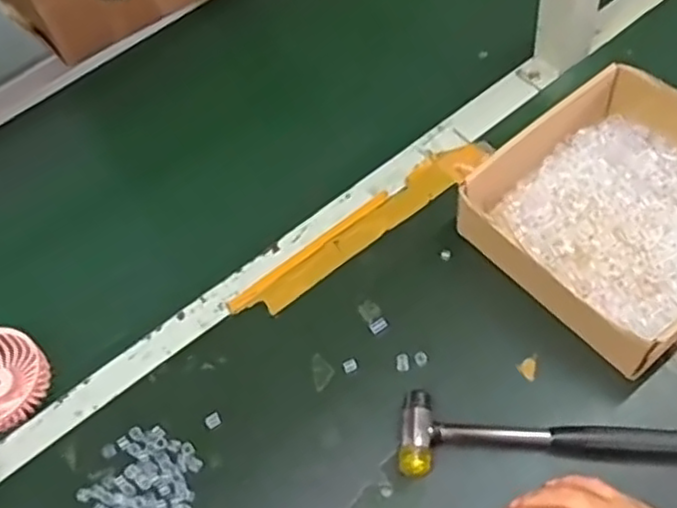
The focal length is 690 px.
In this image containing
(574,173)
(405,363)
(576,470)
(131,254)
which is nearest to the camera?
(576,470)

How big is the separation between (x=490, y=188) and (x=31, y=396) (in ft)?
1.434

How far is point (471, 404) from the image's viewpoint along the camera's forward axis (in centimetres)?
53.7

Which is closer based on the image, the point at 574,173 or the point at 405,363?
the point at 405,363

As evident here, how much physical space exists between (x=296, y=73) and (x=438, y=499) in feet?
1.797

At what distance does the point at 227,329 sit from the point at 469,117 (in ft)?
1.037

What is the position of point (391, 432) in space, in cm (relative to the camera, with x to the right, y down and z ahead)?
(4.3, 14.2, 53.1)

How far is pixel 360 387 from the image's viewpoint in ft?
1.813

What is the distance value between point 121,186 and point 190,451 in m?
0.345

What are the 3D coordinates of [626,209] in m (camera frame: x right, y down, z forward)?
(0.255, -0.038, 0.596)

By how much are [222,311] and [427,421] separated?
21.2 cm

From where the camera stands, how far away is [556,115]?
0.634 m

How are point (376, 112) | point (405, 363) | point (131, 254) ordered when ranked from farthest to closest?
point (376, 112), point (131, 254), point (405, 363)

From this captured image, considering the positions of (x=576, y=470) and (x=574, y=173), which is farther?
(x=574, y=173)

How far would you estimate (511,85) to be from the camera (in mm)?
707

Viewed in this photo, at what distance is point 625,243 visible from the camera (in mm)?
580

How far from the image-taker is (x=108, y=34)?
2.659ft

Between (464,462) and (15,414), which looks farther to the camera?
(15,414)

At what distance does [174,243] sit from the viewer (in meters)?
0.797

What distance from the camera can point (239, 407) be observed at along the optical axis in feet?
1.830

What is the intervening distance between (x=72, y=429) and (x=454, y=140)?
430mm

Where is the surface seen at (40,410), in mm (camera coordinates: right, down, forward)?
(-254, 137, 607)

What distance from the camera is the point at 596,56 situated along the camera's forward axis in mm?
723
